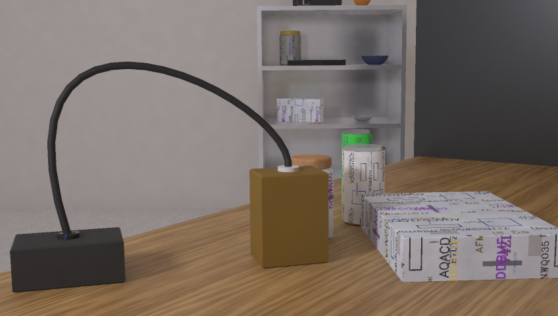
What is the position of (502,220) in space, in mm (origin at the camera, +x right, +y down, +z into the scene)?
(282, 79, 897)

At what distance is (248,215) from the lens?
3.875 feet

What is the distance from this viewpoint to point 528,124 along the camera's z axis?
1.707 meters

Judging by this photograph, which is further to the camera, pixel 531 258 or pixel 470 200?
pixel 470 200

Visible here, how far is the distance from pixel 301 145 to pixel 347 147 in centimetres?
180.9

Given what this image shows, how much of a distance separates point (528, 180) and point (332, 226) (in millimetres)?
658

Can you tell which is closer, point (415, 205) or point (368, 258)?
point (368, 258)

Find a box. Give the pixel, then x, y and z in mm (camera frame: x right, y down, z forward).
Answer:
(458, 237), at (207, 91, 816)

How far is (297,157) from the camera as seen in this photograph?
1.008 meters

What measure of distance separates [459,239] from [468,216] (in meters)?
0.113

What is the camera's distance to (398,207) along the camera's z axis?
982 millimetres

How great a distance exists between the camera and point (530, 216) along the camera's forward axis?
0.918 m

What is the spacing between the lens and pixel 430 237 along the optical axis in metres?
0.815

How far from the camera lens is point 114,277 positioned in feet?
2.700

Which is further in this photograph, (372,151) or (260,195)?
(372,151)

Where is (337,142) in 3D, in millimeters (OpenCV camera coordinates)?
(238, -63, 2903)

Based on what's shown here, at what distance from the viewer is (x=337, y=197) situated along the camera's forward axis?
1.332 m

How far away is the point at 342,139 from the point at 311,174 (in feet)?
1.179

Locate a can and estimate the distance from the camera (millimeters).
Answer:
[360,178], 1081 millimeters
